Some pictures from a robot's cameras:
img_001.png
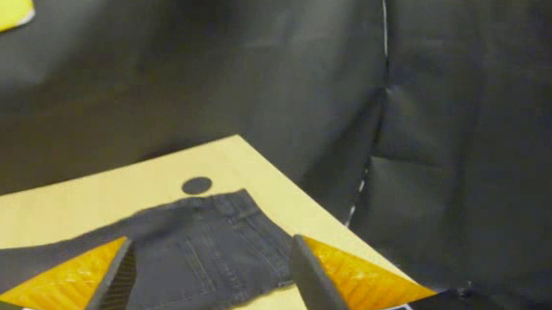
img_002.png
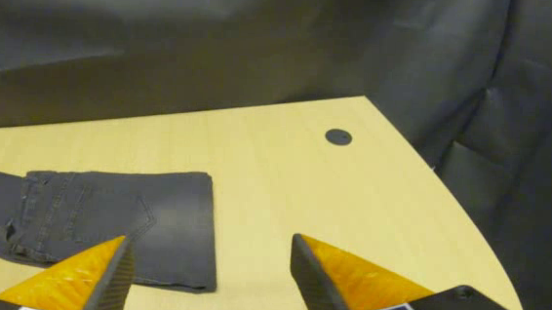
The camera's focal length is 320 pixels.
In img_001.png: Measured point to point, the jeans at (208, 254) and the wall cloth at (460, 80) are 67.9 cm apart.
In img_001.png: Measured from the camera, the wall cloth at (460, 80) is 63.8 cm away.
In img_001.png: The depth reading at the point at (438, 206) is 79.7 cm.
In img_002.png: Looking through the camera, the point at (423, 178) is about 54.6 cm away.
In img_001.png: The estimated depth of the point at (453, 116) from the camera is 68.4 cm.
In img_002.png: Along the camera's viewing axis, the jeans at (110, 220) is 39.2 cm out.
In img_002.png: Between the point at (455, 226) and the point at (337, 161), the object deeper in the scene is the point at (337, 161).
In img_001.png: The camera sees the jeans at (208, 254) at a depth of 33.6 cm.
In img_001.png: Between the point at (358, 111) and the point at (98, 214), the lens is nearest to the point at (98, 214).
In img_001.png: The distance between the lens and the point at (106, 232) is 37.4 cm.
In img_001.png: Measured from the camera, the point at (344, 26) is 64.8 cm away.
